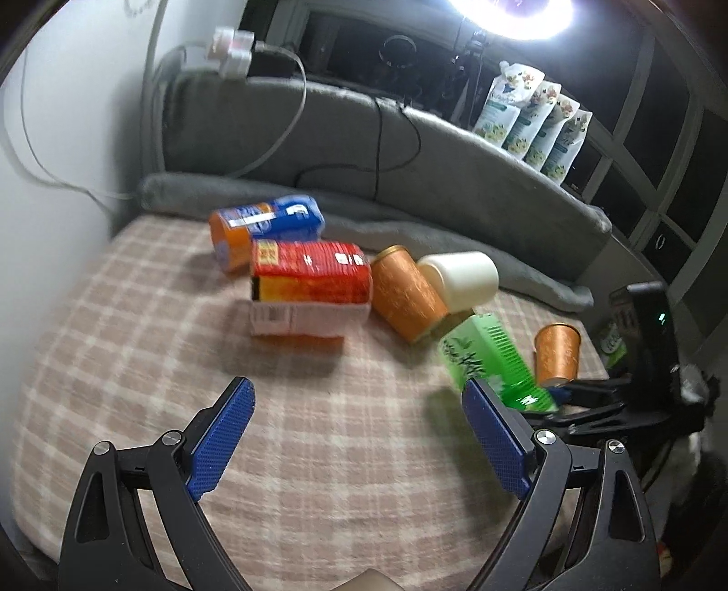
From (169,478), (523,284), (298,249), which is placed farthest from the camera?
(523,284)

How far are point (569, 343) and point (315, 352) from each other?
30.5cm

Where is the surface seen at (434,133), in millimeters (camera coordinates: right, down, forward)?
(101, -224, 314)

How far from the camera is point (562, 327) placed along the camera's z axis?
0.29 metres

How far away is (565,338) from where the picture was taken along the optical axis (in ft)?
0.93

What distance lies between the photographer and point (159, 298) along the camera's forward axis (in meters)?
0.23

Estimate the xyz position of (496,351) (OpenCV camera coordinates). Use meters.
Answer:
(0.106, 0.038, 0.195)

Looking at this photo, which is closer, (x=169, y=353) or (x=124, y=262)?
(x=169, y=353)

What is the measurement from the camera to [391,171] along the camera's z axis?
354 mm

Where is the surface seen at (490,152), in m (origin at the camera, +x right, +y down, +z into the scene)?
(0.187, -0.213, 0.327)

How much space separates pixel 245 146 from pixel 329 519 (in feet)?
1.40

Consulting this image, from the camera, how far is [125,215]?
12.63 inches

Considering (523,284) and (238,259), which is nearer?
(238,259)

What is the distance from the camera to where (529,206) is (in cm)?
37.8

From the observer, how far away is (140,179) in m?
0.33

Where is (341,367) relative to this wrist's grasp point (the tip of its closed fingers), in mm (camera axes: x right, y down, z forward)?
(-16, 24, 115)

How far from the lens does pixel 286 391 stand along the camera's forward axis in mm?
212

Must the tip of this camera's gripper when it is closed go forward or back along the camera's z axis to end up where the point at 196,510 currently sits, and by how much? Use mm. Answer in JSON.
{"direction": "back", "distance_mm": 87}

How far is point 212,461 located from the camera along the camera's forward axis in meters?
0.07

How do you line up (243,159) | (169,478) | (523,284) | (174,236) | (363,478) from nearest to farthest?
(169,478), (363,478), (174,236), (243,159), (523,284)

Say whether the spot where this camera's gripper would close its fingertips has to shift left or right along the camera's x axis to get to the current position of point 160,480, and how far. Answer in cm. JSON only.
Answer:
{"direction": "left", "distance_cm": 5.2}

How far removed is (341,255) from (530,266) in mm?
368

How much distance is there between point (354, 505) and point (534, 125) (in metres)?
0.69

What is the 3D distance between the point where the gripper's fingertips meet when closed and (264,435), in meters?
0.10

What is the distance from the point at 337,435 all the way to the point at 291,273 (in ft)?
0.42

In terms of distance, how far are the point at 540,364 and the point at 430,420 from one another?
177 mm

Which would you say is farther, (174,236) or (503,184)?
(503,184)
